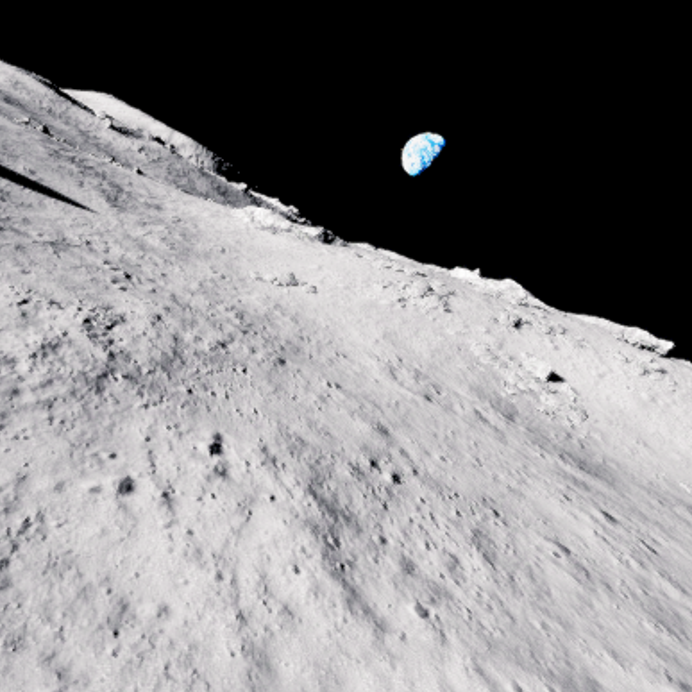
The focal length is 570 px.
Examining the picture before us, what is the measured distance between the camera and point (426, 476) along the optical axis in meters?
20.8

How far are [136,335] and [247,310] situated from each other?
12.8m

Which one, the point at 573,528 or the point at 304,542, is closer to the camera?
the point at 304,542

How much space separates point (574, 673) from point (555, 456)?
1771cm

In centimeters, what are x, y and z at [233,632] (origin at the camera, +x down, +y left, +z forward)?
(545, 205, 1152)

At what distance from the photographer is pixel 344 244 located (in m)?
68.1

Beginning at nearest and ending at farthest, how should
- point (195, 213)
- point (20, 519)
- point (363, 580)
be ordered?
point (20, 519), point (363, 580), point (195, 213)

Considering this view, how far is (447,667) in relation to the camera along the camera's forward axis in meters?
12.1

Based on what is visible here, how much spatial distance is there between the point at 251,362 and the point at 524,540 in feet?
45.3

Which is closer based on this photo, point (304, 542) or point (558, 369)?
point (304, 542)

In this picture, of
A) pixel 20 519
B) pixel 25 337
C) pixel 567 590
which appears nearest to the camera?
pixel 20 519

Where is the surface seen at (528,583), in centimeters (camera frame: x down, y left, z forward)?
(683, -529, 1600)

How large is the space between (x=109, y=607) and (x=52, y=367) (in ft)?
32.4

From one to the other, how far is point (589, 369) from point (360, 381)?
26.0 meters

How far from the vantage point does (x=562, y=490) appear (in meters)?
24.1

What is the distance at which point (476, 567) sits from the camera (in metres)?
16.1

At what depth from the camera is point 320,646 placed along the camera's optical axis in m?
11.8

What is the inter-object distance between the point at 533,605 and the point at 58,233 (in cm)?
3340

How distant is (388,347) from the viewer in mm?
39643

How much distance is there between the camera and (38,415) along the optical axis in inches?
641

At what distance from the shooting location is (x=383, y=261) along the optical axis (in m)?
61.1

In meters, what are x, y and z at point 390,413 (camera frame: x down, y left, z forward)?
(3.09, -2.18, 26.11)

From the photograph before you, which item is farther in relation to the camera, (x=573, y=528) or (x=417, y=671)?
(x=573, y=528)
